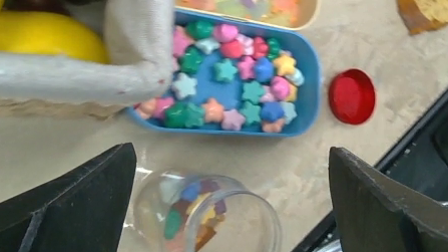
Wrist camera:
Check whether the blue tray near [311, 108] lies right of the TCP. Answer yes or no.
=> Yes
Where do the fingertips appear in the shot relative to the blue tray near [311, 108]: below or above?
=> Below
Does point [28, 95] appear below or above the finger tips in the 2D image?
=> Above
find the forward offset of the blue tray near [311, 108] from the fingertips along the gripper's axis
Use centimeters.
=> Approximately 16.4 cm
